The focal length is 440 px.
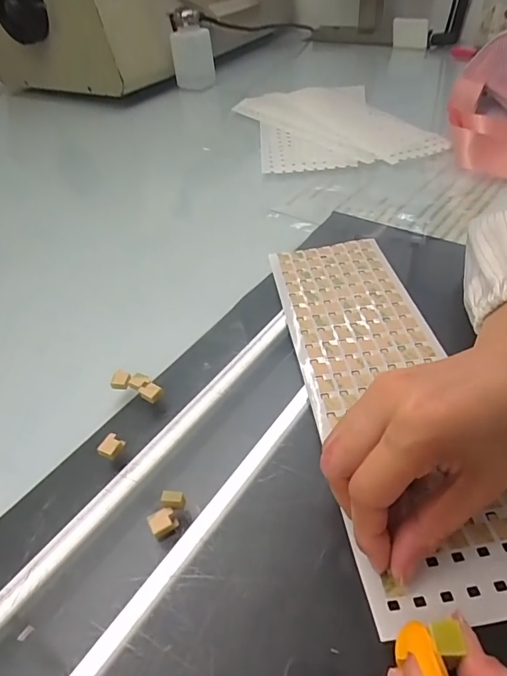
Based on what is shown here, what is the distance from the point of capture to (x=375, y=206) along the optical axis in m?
0.441

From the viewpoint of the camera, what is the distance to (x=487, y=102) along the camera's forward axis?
61.3 cm

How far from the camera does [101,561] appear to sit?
93.0 cm

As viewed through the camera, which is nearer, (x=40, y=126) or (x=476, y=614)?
(x=476, y=614)

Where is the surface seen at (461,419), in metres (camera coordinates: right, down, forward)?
(0.079, 0.031, 0.167)

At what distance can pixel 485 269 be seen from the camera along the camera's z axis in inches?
10.13

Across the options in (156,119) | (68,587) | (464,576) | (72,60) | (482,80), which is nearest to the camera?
(464,576)

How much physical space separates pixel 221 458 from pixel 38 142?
79.4cm

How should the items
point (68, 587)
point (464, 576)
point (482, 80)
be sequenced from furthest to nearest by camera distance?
point (68, 587) > point (482, 80) > point (464, 576)

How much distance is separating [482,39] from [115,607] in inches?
51.70

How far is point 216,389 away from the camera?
3.426 feet

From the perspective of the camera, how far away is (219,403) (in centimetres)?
105.1

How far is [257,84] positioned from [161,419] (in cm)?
72.2

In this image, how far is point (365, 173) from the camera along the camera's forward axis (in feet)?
1.578

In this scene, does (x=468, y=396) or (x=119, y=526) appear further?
(x=119, y=526)

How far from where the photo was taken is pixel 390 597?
0.192 m

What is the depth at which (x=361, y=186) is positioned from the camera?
46.3cm

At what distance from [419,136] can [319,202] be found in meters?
0.171

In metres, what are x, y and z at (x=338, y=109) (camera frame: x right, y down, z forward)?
(0.114, -0.306, 0.590)

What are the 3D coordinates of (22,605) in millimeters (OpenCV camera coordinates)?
(-436, 505, 833)

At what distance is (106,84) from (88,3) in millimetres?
107

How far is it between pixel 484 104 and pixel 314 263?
44.9 centimetres

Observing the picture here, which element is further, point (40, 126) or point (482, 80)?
point (40, 126)
